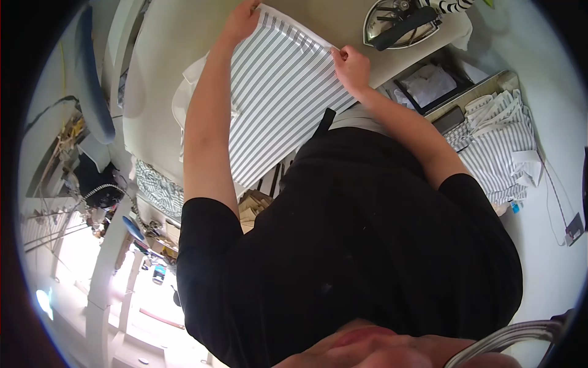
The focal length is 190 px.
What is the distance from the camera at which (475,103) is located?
0.440m

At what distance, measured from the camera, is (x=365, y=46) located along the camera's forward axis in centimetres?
35.2

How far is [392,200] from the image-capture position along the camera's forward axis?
1.373ft

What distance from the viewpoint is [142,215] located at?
1367 millimetres

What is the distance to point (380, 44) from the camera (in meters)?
0.284

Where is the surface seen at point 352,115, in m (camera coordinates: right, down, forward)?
(0.120, -0.204, 0.490)

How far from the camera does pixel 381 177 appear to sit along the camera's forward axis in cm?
40.0

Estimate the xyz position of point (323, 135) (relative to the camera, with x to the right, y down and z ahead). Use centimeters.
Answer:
(3.2, -11.3, 39.2)

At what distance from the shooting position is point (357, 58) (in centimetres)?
34.8

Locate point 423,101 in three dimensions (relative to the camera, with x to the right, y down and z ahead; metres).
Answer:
(0.679, -0.521, 0.890)

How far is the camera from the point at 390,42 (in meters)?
0.275

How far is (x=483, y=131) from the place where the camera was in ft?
1.468
